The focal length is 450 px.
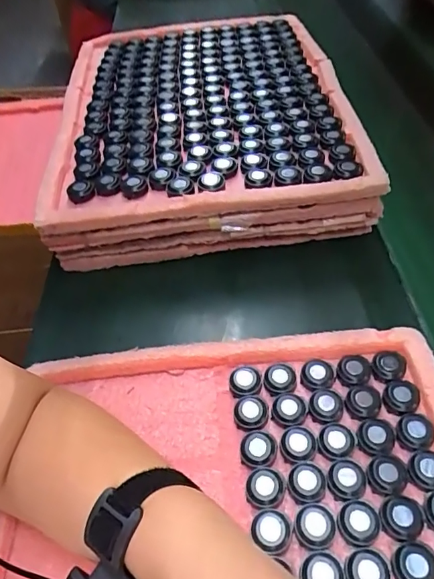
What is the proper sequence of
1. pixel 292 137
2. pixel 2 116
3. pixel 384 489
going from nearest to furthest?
1. pixel 384 489
2. pixel 292 137
3. pixel 2 116

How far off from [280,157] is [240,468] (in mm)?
335

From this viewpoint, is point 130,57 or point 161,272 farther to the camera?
point 130,57

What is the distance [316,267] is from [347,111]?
19.9 cm

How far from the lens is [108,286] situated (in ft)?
1.83

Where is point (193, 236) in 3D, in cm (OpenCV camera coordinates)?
(-2.7, -6.0, 50.9)

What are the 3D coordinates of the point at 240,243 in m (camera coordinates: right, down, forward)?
(0.028, -0.054, 0.539)

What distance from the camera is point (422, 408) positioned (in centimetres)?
37.8

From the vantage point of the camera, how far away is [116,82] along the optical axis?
0.69 meters

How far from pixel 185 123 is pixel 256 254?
19.2cm

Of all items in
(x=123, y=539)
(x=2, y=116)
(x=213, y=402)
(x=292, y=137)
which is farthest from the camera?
(x=2, y=116)

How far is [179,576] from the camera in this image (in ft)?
0.63

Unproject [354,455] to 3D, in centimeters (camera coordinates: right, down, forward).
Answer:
(11.1, 13.4, 36.8)

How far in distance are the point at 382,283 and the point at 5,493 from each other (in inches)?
17.14

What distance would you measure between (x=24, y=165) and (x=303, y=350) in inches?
26.91

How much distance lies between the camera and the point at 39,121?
94.6 cm

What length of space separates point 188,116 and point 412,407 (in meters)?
0.44

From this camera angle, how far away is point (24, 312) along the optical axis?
711 mm

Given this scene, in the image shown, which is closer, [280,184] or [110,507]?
[110,507]

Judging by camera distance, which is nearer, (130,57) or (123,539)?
(123,539)

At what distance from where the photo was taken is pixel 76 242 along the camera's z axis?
1.647 ft

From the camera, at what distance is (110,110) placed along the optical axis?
62.3cm

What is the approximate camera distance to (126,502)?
0.24 meters
